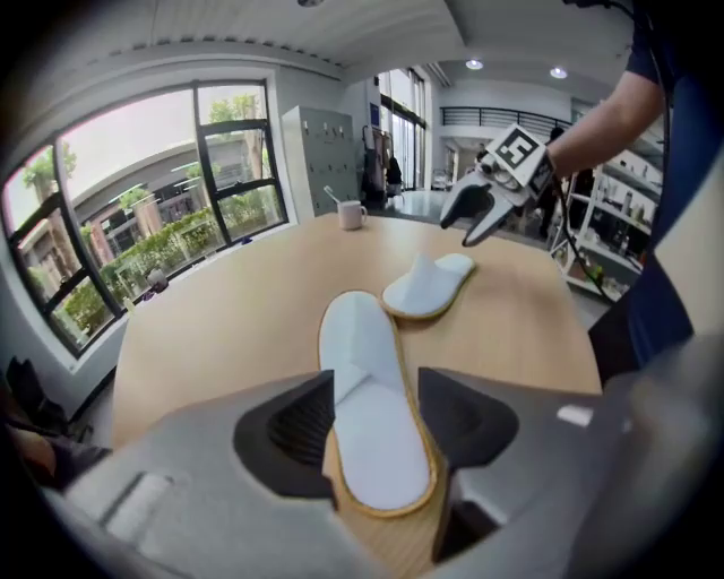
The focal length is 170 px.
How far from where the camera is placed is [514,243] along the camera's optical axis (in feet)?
1.47

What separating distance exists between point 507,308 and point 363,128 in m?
3.21

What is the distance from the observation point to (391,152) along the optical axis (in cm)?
293.0

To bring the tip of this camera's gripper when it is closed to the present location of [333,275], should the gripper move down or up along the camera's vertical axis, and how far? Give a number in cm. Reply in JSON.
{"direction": "up", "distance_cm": 7.8}

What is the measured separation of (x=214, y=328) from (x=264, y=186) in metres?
2.42

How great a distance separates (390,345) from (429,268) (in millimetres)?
161

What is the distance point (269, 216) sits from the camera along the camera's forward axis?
6.939 feet

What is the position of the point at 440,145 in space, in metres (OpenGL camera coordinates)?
(2.249, 4.436, -4.187)

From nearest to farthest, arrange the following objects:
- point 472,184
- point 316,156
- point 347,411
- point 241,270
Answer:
point 347,411 → point 472,184 → point 241,270 → point 316,156

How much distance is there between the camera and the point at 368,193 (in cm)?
287.6

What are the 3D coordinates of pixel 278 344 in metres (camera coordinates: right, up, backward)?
(-0.127, -0.082, -0.219)

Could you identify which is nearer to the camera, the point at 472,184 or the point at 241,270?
the point at 472,184

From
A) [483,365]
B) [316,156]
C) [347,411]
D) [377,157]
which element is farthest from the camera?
[377,157]

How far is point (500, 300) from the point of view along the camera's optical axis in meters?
0.25

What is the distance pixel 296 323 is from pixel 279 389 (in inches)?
8.01

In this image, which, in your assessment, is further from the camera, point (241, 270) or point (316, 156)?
point (316, 156)

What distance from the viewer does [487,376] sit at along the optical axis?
158 millimetres

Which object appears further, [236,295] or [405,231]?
[405,231]

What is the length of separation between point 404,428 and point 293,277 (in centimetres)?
34.4

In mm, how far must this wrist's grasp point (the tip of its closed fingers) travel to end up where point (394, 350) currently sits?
84

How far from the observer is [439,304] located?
0.24 metres

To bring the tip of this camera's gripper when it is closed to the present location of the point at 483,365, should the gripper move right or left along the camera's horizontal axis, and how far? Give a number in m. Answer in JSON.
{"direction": "right", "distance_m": 0.128}

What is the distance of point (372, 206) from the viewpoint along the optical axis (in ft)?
9.54

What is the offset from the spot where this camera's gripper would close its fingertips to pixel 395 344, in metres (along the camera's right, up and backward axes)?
(0.024, -0.016, -0.087)

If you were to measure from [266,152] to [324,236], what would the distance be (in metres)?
2.24

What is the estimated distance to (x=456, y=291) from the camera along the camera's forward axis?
0.27 m

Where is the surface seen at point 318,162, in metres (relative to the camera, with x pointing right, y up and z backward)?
(-0.577, 1.437, -1.667)
